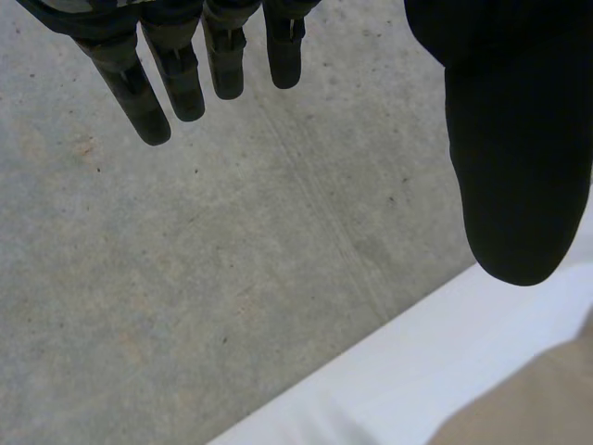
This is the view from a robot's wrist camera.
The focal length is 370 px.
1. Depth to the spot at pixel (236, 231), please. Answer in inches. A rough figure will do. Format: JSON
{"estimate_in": 20}
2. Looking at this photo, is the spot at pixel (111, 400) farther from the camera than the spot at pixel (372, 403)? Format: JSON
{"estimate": true}
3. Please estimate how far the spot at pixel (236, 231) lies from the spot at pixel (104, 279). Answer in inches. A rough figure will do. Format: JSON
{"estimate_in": 7}
